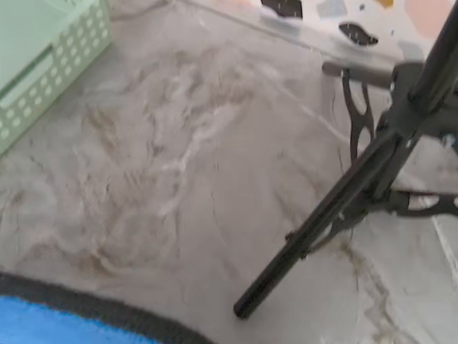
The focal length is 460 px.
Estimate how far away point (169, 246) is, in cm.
42.7
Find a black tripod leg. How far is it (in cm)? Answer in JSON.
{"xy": [370, 164], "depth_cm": 32.8}
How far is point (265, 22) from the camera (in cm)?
56.8
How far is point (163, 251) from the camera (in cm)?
42.4
